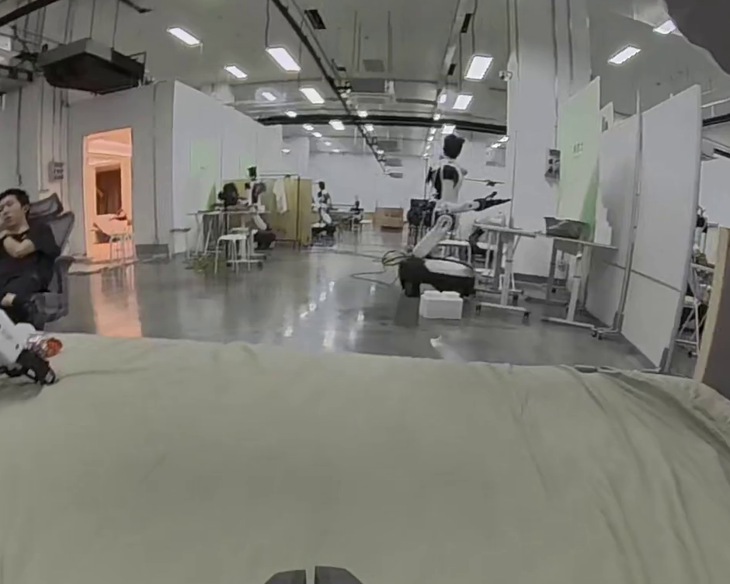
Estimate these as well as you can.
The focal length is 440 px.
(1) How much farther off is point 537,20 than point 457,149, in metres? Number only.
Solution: 1.16
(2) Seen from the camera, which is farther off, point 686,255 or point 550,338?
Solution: point 550,338
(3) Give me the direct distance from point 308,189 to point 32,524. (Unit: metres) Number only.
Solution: 6.48
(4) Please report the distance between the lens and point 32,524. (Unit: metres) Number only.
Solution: 0.32
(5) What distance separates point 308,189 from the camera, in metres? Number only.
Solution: 6.53
